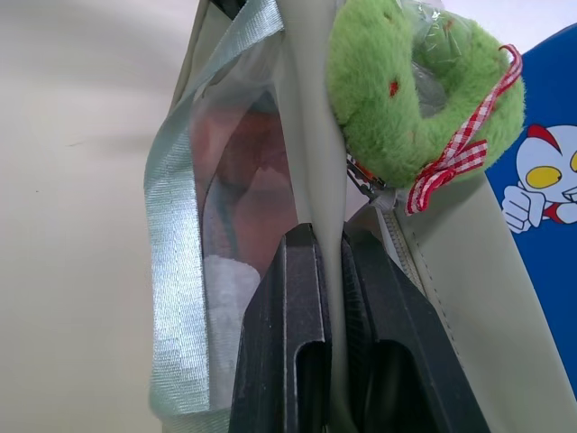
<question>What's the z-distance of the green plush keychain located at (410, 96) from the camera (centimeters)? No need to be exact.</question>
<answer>9 centimetres</answer>
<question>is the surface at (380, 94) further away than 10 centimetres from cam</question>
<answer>no</answer>
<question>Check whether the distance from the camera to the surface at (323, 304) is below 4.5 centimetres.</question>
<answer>no</answer>
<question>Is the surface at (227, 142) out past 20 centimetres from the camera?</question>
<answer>no</answer>
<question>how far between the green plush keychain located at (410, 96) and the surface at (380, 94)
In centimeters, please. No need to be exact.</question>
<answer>1 centimetre</answer>
